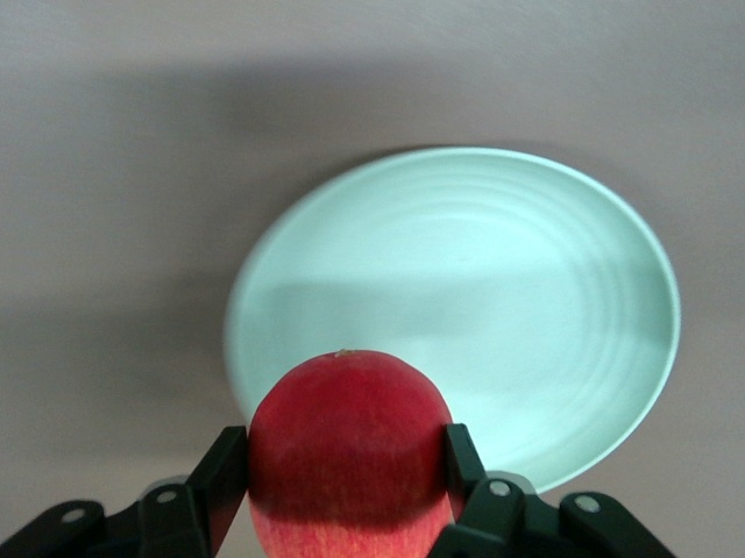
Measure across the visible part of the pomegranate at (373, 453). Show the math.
Physical size ≈ 6.2 cm
Edge pixels: (249, 453), (445, 453)
Size in the image = 445 − 249 = 196 px
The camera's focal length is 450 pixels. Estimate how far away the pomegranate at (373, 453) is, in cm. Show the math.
Depth = focal length × physical size ÷ size in the image = 450 × 6.2 ÷ 196 = 14.2 cm
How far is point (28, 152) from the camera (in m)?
0.217
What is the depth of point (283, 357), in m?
0.254
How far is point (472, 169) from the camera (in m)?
0.208
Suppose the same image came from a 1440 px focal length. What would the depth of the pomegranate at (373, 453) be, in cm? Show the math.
Depth = focal length × physical size ÷ size in the image = 1440 × 6.2 ÷ 196 = 45.6 cm
